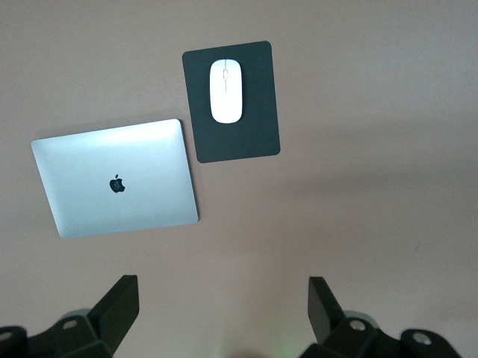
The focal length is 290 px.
<question>how big is the mouse at (226, 74) lengthwise
1) 7 cm
2) 19 cm
3) 11 cm</question>
<answer>3</answer>
<question>What's the mouse at (226, 74)'s width?
1) 1 cm
2) 2 cm
3) 6 cm
4) 3 cm</question>
<answer>3</answer>
